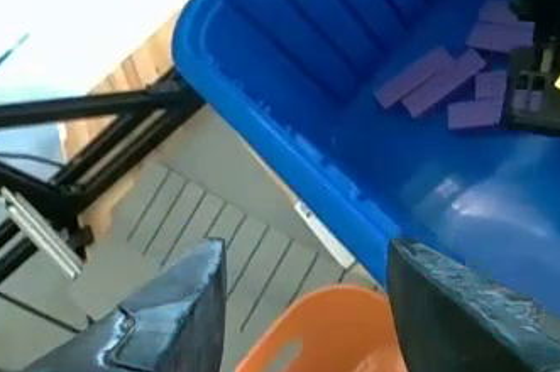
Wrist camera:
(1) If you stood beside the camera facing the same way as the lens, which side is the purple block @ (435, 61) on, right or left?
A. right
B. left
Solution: A.
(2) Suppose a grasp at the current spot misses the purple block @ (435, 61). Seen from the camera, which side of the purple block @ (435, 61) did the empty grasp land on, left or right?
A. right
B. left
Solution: B.
